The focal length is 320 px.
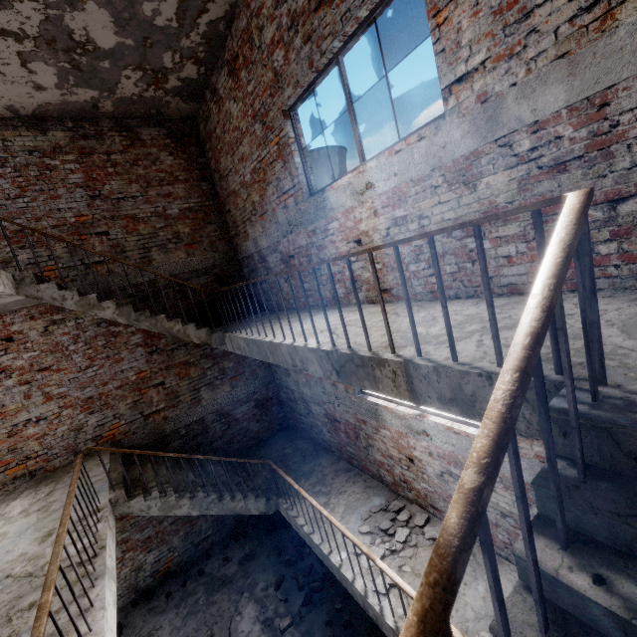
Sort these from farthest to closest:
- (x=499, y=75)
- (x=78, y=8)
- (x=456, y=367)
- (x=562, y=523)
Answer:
(x=78, y=8)
(x=499, y=75)
(x=456, y=367)
(x=562, y=523)

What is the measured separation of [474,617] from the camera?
11.9 ft

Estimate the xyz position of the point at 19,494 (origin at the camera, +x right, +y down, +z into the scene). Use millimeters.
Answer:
(-5418, 3182, 5770)

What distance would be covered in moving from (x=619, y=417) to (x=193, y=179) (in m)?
8.66

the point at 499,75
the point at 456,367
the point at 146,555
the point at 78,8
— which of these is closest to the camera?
the point at 456,367

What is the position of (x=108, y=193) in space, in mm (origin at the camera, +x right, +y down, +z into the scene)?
(-4497, -2681, 6836)

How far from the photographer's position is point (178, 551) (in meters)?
7.59

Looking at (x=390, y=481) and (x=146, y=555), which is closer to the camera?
(x=390, y=481)

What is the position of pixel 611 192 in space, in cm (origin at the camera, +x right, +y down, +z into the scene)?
(207, -89, 225)

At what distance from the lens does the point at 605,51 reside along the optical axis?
81.5 inches

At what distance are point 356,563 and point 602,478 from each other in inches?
181

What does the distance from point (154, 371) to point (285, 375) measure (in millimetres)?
3050

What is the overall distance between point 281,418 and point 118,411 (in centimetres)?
399

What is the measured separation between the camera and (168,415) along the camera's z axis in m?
7.48

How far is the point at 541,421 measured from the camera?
1.00m

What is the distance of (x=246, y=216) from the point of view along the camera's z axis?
7.15 meters

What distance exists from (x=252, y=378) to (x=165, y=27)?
718cm

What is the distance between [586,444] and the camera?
3.98 feet

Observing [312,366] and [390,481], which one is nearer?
[312,366]

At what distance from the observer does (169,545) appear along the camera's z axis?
749 centimetres

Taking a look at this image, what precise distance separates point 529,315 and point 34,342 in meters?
8.08

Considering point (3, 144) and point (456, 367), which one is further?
point (3, 144)

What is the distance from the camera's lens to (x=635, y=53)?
197 cm
